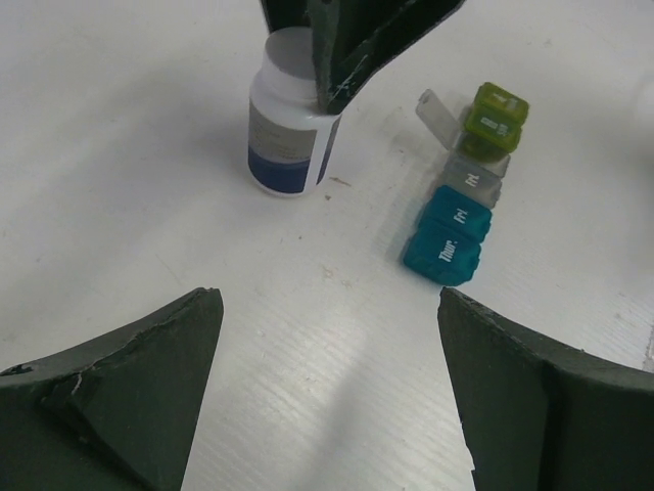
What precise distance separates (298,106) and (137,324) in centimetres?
13.2

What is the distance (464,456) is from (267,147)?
0.198 metres

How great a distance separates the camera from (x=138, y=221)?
23.0 centimetres

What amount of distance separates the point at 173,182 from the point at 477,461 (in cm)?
21.6

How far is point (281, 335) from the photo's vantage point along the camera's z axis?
21.9cm

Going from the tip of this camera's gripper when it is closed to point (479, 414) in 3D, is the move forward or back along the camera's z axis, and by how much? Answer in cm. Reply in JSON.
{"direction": "back", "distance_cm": 4.2}

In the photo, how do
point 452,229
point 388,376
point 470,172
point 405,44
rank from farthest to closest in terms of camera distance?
point 470,172
point 452,229
point 388,376
point 405,44

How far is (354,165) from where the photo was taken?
11.00 inches

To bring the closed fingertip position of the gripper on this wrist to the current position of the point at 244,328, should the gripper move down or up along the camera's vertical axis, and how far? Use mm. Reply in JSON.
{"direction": "down", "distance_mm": 25}

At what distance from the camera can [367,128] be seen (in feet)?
0.973

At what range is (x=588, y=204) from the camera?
1.019ft

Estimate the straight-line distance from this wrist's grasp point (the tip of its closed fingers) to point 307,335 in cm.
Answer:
7.9

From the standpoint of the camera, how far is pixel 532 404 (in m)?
0.078

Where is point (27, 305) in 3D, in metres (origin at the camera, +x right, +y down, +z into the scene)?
(-0.151, 0.028, 0.199)

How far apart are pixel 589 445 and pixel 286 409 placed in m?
0.163

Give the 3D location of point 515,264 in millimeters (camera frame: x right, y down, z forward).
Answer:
(128, 10, 272)

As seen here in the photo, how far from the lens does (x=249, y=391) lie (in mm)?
204

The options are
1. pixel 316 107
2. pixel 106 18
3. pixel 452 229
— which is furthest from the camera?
pixel 106 18

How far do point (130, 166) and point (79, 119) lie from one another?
4.8cm

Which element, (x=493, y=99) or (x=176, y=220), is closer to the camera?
(x=176, y=220)

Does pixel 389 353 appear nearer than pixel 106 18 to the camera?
Yes

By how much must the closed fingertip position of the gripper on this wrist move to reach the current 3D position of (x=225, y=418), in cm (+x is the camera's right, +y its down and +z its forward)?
(-5.0, 6.5, 4.7)

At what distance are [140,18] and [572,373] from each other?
35.1cm

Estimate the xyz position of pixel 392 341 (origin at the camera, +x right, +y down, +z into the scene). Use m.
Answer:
(0.038, 0.053, 0.231)

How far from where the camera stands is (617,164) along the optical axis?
339mm

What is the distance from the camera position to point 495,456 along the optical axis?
3.80 inches

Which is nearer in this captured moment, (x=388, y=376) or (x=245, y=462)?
(x=245, y=462)
